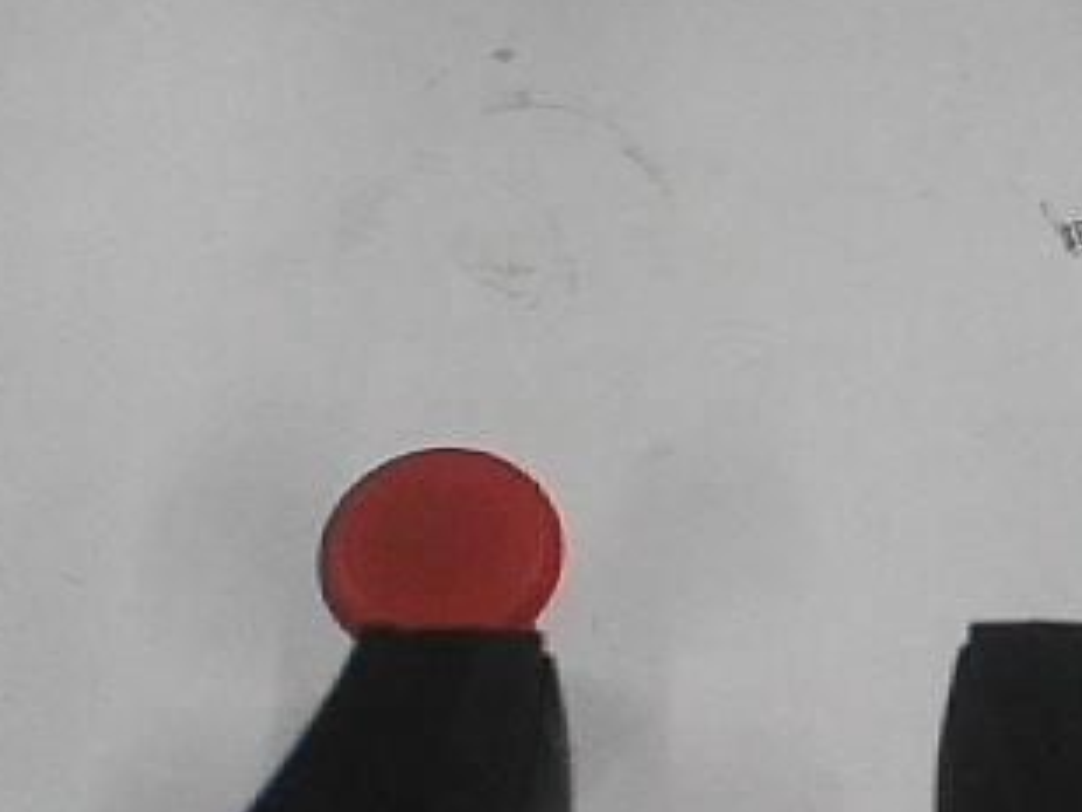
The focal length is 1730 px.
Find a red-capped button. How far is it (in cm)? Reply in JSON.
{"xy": [446, 537], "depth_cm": 27.4}
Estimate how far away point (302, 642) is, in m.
0.344
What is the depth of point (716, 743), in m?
0.339
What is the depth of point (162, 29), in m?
0.455
